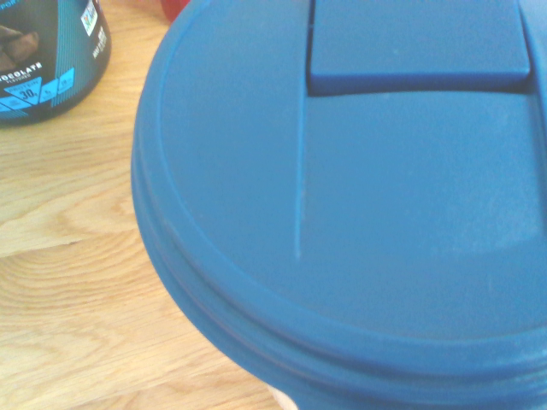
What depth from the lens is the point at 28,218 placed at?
34.6 centimetres

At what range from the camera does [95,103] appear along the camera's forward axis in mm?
392

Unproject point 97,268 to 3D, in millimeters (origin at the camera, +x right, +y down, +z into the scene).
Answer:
(-112, 43, 328)

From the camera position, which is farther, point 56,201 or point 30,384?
point 56,201

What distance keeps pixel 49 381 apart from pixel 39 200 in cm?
12.1

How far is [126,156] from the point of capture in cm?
37.0

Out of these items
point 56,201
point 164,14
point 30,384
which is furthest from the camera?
point 164,14

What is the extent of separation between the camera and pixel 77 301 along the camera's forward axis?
1.042ft

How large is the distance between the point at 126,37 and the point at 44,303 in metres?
0.224

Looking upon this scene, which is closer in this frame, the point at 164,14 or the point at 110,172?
the point at 110,172

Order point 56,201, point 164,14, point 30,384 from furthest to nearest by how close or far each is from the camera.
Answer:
point 164,14, point 56,201, point 30,384

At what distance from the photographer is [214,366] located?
298 mm

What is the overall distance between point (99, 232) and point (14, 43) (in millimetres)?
125

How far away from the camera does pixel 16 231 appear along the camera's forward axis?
0.341m

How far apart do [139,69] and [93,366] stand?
8.89 inches

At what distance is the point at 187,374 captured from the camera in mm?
296

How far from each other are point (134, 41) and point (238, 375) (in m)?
0.277

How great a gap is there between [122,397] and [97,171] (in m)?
0.154

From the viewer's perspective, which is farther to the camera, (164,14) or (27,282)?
(164,14)

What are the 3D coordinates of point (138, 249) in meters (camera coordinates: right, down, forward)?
(-0.088, 0.032, 0.334)

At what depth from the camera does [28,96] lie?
35.0 cm

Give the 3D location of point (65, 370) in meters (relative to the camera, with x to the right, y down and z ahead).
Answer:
(-0.119, 0.097, 0.298)

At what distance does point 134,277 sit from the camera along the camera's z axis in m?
0.325
